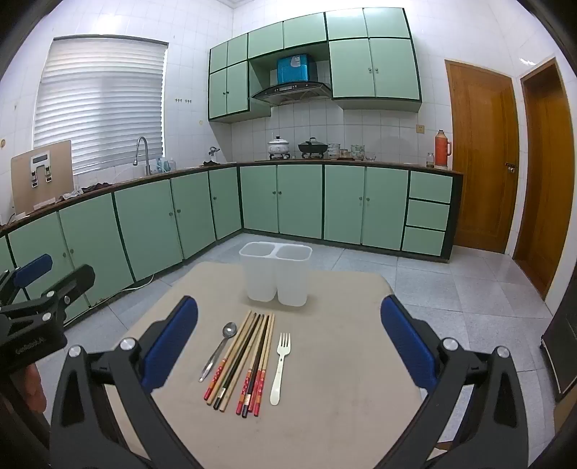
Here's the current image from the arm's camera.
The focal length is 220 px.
Q1. I want the depth gap: how far behind point (154, 282) is point (308, 125)? (Unit: cm) Don't use digits.
A1. Seventy-nine centimetres.

Q2. Work out how far point (300, 409) is from the camera's viewpoint. (Unit: cm) Don't use digits.
A2. Twenty-five centimetres.

Q3. Find out if point (248, 142) is farther than 200 centimetres from the camera
Answer yes or no.
A3. Yes.

Q4. Does point (315, 305) lie beyond 33 centimetres of the camera? Answer yes or no.
A4. Yes.

Q5. So how far is point (248, 142) from point (300, 409)? (Unit: cm) Don't use digits.
A5. Two hundred eighty-nine centimetres.

Q6. So how far away from us is point (198, 333) in this picture? (Unit: cm) Don't use digits.
A6. Thirty-nine centimetres.

Q7. Give me the depth of point (218, 205). (Unit: cm) Don't use digits.
A7. Two hundred six centimetres.

